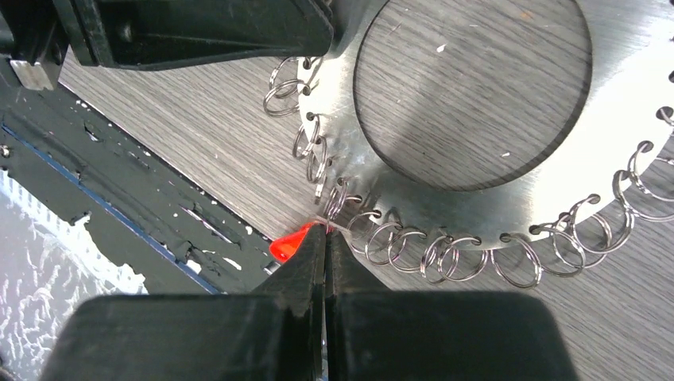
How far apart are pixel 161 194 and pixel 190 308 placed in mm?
209

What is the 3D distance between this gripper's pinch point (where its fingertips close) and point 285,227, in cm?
4.7

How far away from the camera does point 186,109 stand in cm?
19.1

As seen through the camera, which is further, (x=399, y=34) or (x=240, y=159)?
(x=240, y=159)

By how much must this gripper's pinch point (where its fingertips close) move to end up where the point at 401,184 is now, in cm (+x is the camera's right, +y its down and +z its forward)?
(3.4, -2.3, 0.6)

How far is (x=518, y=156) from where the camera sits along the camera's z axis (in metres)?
0.135

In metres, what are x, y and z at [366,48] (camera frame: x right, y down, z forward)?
(0.014, -0.062, 0.144)

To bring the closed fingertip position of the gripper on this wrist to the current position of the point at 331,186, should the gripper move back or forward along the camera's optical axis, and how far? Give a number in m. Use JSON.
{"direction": "forward", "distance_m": 0.020}

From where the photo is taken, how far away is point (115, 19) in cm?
10.0

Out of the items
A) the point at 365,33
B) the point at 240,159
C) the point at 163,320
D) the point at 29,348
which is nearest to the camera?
the point at 163,320

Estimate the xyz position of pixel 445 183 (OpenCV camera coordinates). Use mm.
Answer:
(49, -5, 150)

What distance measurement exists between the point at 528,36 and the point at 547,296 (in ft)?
0.351

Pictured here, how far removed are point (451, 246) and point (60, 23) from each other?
0.159 m

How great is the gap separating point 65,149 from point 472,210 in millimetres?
268

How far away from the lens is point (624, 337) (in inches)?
5.57

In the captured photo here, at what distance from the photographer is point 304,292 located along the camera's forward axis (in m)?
0.079

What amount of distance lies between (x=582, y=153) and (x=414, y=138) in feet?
0.203

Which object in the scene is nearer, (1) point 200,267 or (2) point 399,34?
(2) point 399,34

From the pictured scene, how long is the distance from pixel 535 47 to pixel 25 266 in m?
0.417

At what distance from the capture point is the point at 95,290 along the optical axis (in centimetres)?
27.8

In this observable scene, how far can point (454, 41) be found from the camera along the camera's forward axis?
131 mm

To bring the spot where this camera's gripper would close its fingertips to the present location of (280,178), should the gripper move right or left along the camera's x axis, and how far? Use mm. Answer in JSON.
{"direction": "left", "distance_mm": 24}

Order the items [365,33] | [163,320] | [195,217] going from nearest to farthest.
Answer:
[163,320], [365,33], [195,217]

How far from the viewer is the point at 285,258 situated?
0.190m

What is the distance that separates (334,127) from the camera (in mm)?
159

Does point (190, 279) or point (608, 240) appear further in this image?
point (190, 279)

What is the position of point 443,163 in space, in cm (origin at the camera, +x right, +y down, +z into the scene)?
(4.7, -1.4, 14.7)
